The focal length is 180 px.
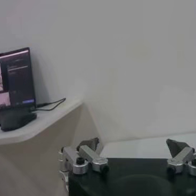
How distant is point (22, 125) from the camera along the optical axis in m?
0.523

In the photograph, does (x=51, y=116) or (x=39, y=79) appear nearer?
(x=51, y=116)

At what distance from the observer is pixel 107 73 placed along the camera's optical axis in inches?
27.38

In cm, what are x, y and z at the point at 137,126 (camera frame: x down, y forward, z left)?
(11.4, 70.2, -16.3)

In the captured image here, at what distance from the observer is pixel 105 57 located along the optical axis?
68.5 centimetres

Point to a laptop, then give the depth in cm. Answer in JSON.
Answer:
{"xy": [0, 86], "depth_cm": 79.6}

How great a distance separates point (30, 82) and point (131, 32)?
1.455ft

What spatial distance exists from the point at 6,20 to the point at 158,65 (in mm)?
647

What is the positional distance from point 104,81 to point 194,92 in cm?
34.7

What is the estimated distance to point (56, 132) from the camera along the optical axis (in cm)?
82.3

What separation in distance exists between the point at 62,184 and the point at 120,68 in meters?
0.623

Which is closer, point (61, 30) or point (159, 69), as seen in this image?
point (159, 69)

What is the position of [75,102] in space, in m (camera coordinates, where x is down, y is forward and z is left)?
(0.019, 0.695, 0.083)

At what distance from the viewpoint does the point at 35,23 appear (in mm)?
747

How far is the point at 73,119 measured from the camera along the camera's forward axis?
784 mm

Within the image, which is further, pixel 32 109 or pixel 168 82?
pixel 32 109

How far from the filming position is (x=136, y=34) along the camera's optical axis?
632 mm

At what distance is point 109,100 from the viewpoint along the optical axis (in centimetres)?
71.6
